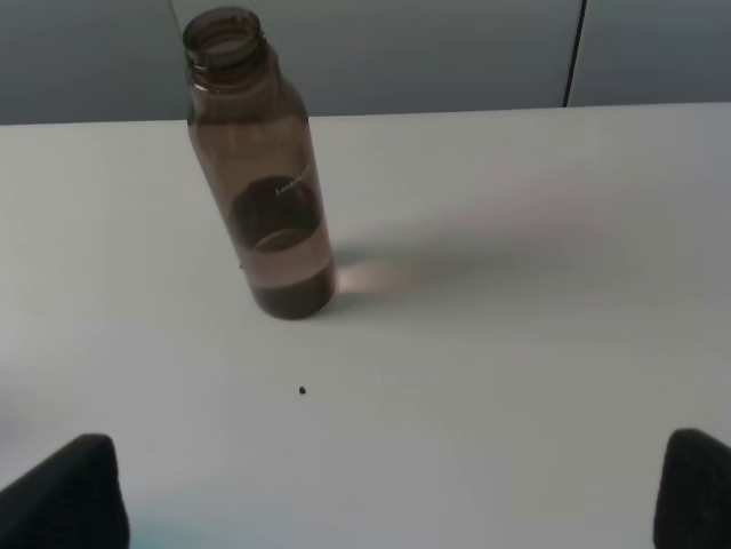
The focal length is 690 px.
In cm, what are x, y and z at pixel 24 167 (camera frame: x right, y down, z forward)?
(-29.4, -9.3, 60.1)

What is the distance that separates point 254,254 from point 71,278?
0.181 m

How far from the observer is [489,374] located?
0.459 m

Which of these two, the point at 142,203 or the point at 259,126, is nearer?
the point at 259,126

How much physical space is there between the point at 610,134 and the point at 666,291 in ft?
0.521

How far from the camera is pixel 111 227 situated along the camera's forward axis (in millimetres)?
558

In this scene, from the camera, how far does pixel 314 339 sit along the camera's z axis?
48.4 cm

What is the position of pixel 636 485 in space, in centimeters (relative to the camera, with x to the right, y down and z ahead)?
(15.8, 12.3, 41.2)

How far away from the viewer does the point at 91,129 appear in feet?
2.054

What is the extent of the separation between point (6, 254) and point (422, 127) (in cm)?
35.2

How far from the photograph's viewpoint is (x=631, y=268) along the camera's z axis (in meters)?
0.502

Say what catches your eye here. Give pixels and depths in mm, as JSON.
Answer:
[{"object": "bottle", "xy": [266, 195], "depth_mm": 388}]

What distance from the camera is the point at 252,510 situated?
1.365ft

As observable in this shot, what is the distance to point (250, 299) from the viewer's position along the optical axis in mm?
508

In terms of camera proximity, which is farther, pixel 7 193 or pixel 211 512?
pixel 7 193

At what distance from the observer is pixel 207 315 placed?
501mm

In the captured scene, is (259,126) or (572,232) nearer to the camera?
(259,126)

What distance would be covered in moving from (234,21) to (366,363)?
23.0 centimetres
